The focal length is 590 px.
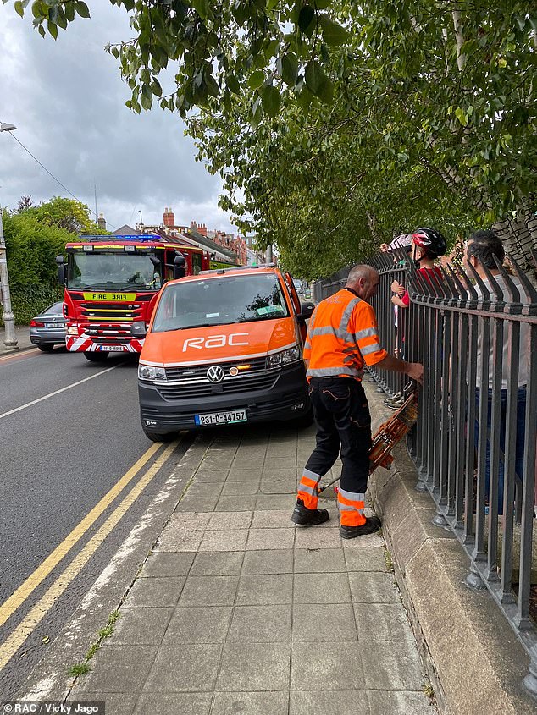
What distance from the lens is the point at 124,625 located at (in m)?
3.05

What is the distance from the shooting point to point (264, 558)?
3.71 meters

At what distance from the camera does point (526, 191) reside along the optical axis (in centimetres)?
512

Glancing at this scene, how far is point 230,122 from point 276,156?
4.07ft

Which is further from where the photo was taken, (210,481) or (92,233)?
(92,233)

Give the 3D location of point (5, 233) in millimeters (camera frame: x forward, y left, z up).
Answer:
(26484, 11824, 5560)

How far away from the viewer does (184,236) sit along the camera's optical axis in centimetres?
7750

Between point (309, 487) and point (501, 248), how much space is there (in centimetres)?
201

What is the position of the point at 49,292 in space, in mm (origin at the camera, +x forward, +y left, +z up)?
(29422, 10936, 3258)

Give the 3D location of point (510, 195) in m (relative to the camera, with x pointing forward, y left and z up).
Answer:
(4.98, -2.04, 1.37)

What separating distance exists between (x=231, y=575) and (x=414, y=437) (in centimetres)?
163

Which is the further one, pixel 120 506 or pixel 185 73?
pixel 120 506

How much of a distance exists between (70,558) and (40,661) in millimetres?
1285

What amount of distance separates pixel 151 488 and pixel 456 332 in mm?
3580

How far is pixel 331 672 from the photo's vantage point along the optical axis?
258cm

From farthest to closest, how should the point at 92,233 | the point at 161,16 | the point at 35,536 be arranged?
the point at 92,233 > the point at 35,536 > the point at 161,16

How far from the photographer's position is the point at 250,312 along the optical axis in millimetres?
7363

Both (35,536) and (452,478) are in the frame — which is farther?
(35,536)

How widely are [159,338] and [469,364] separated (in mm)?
4874

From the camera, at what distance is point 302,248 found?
20.8 meters

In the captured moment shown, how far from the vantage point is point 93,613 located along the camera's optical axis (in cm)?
329

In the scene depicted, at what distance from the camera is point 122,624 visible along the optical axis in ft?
10.0

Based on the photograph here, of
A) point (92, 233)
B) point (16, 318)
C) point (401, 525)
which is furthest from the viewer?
point (92, 233)
